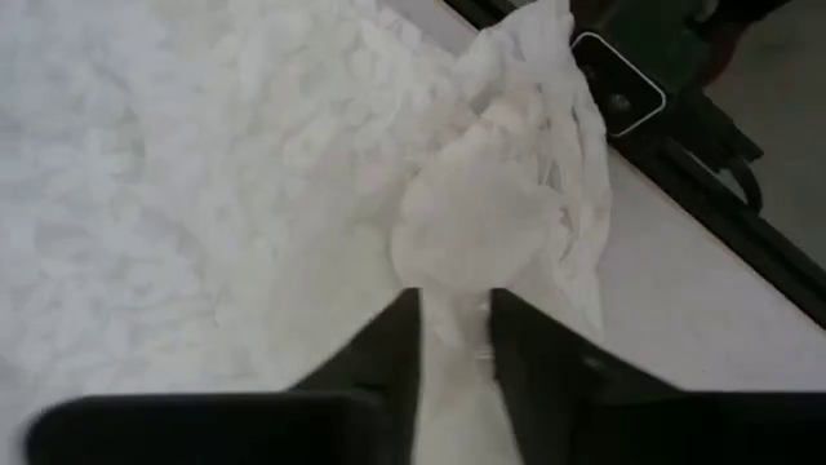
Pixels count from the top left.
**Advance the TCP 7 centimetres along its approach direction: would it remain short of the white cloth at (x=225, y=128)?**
Yep

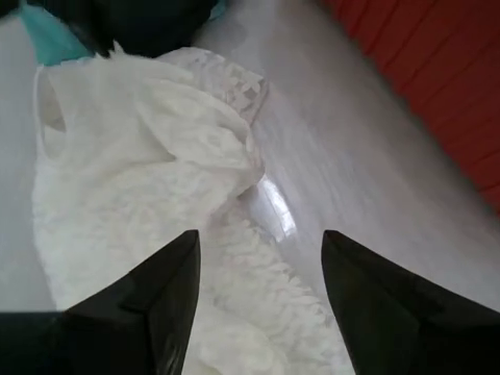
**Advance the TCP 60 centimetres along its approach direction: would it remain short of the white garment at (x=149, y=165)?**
Nope

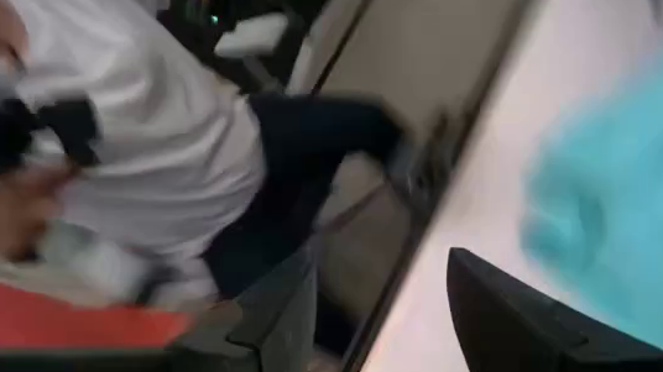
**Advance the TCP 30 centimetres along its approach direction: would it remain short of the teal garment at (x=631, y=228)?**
Nope

